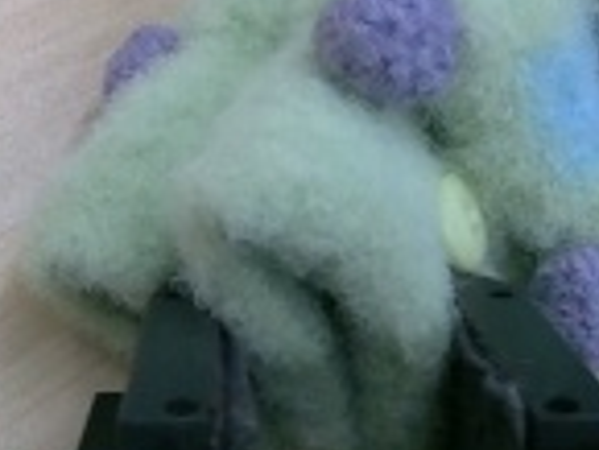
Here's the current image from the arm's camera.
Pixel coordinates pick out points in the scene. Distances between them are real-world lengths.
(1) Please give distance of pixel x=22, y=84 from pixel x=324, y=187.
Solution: 2.4 inches
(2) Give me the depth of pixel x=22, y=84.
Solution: 4.8 inches
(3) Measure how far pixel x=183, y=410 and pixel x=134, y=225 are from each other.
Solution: 1.0 inches
